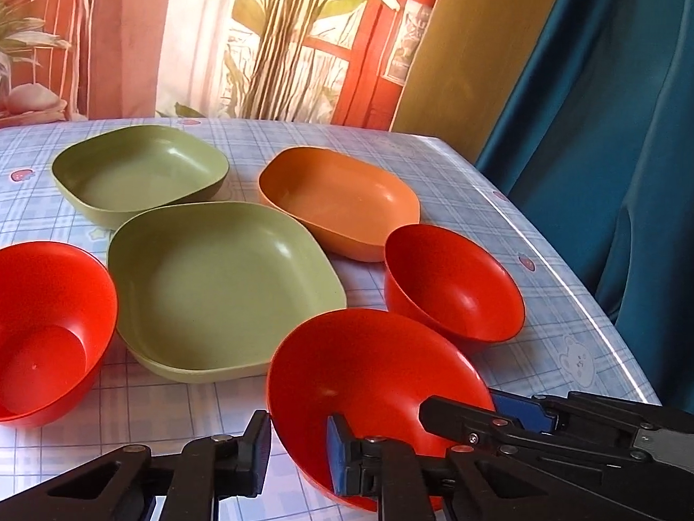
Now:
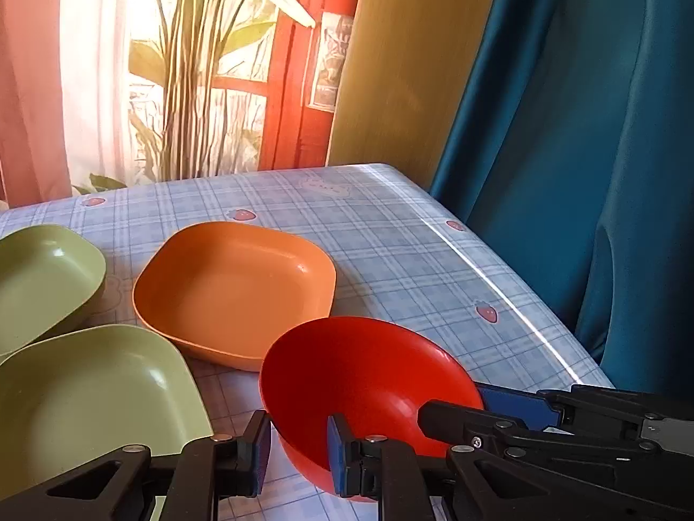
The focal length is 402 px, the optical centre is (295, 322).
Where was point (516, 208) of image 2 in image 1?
[552, 189]
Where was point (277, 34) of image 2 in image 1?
[366, 10]
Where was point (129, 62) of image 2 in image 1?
[233, 9]
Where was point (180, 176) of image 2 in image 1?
[259, 118]
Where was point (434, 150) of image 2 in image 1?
[480, 135]
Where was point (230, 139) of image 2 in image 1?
[310, 93]
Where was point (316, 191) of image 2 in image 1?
[386, 147]
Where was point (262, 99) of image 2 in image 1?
[344, 63]
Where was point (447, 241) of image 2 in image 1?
[494, 205]
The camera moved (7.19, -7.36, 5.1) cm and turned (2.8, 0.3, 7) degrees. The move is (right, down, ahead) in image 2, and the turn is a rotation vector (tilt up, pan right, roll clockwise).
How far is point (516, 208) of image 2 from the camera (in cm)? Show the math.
Same point in image 1: (552, 189)
Lens distortion: too large to triangulate
Depth ≈ 44.0 cm
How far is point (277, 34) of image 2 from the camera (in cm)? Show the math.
Same point in image 1: (366, 10)
Lens distortion: too large to triangulate
Depth ≈ 42.8 cm
